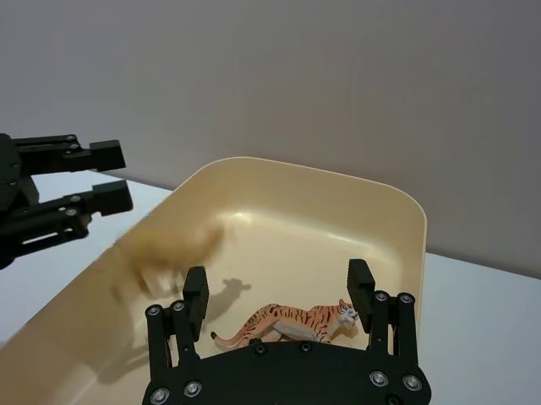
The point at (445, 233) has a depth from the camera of 34.5 centimetres.
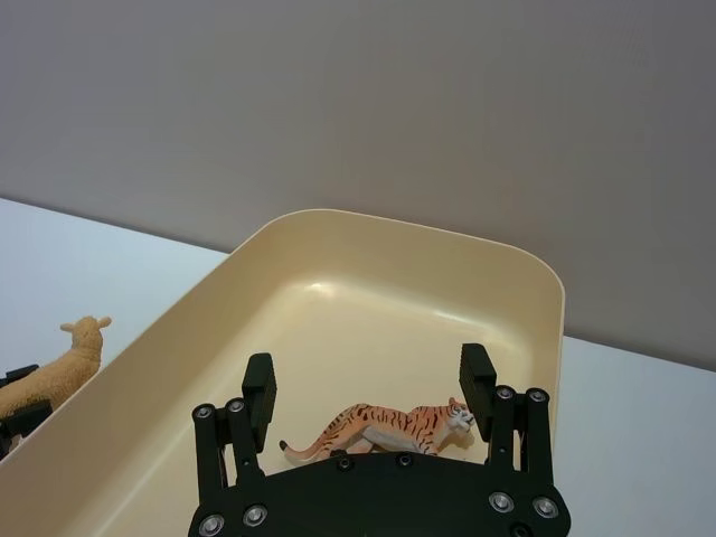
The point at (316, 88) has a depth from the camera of 32.7 centimetres.
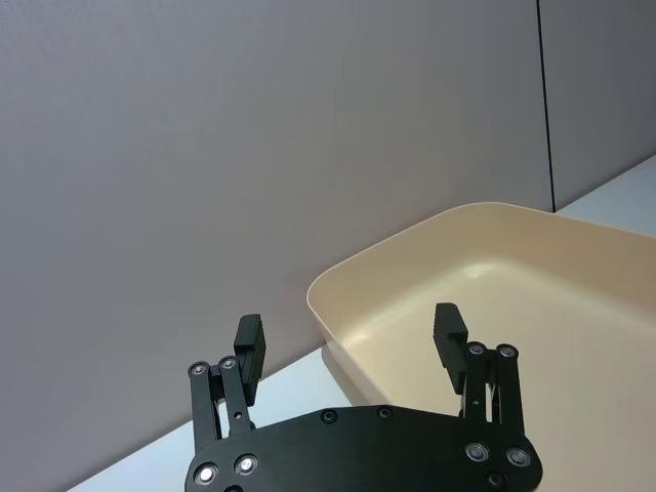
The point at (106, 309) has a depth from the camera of 32.7 centimetres.
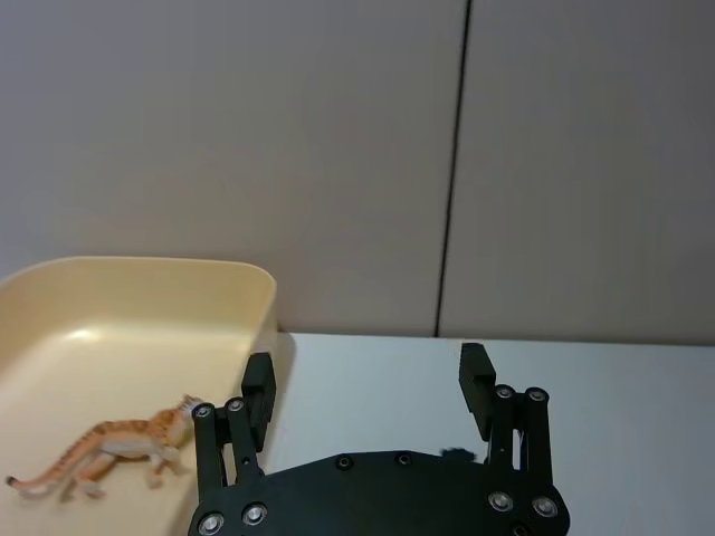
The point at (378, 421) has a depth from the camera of 35.2 centimetres.
